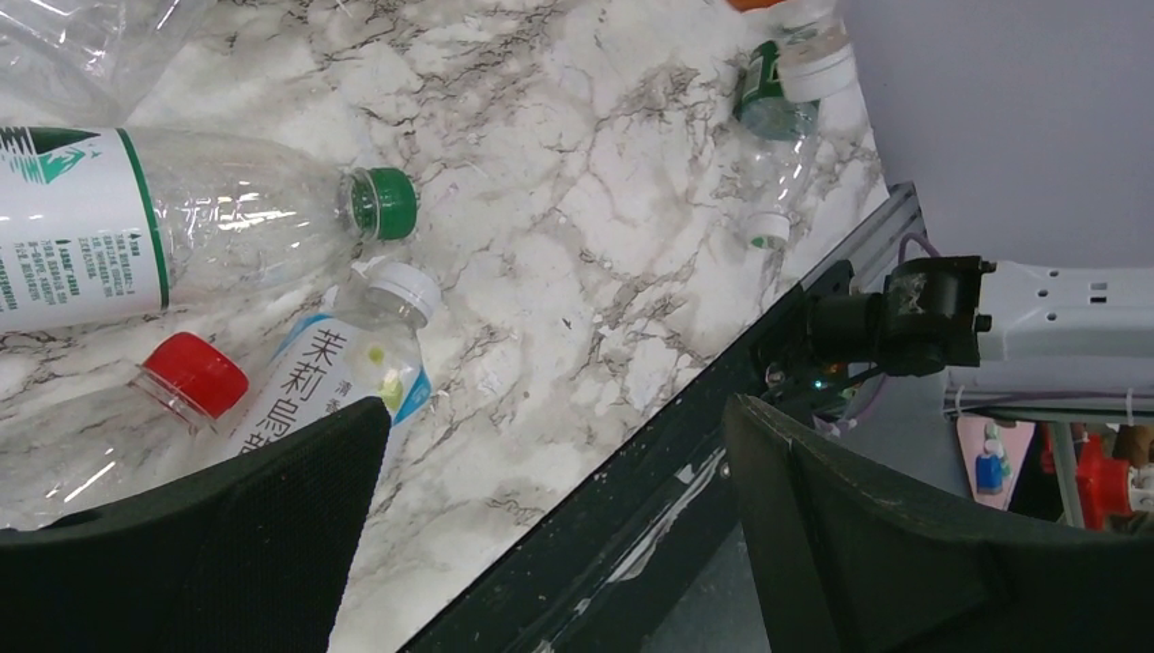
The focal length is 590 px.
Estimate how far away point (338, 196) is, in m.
0.266
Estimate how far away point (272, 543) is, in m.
0.093
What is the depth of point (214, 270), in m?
0.204
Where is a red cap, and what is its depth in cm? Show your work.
Location: (185, 361)
Edges: (161, 344), (237, 400)
Apparent size = √((237 − 161)² + (400 − 344)²) = 94 px
True size ≈ 3.2 cm
Depth = focal length × true size / apparent size = 590 × 3.2 / 94 = 20.1 cm
